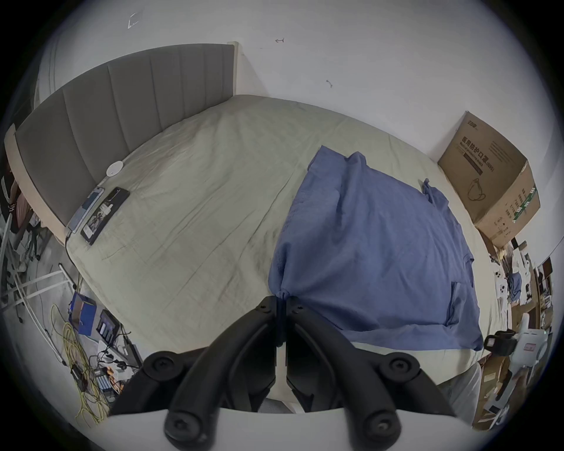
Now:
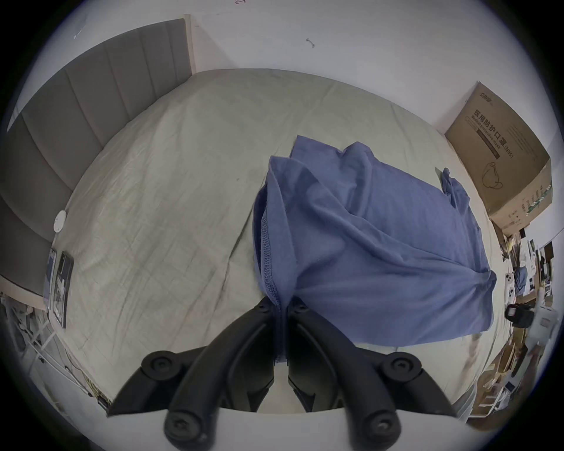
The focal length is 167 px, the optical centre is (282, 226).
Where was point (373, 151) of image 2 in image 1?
[367, 160]
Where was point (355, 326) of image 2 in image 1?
[354, 242]
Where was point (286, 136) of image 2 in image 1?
[310, 146]
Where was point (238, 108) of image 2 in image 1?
[277, 126]
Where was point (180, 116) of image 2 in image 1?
[234, 123]
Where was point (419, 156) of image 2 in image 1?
[404, 169]
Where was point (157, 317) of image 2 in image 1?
[219, 220]
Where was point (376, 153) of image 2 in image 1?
[368, 162]
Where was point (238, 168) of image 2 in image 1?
[281, 156]
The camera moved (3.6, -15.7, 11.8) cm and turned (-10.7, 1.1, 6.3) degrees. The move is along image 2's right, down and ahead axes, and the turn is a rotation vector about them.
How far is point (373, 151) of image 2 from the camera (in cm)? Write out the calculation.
Same point in image 1: (367, 160)
Lens distortion: too large to triangulate
Depth by eye ≈ 30.6 cm
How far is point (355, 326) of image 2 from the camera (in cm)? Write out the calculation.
Same point in image 1: (354, 242)
Lens distortion: too large to triangulate
Depth by eye ≈ 16.4 cm
